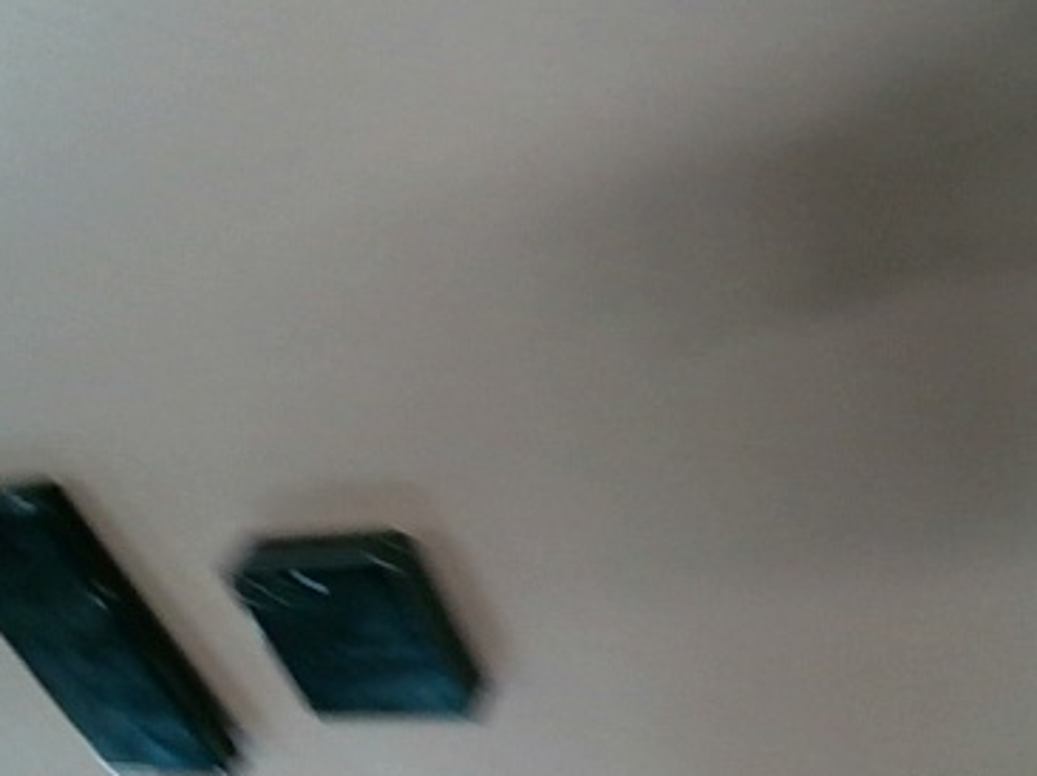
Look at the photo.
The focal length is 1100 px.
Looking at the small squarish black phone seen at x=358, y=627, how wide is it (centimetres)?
7.3 cm
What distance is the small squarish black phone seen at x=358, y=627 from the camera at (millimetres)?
382 mm
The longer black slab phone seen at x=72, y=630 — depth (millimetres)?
429 mm
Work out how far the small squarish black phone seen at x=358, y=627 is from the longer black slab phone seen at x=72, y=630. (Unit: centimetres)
13.5 cm
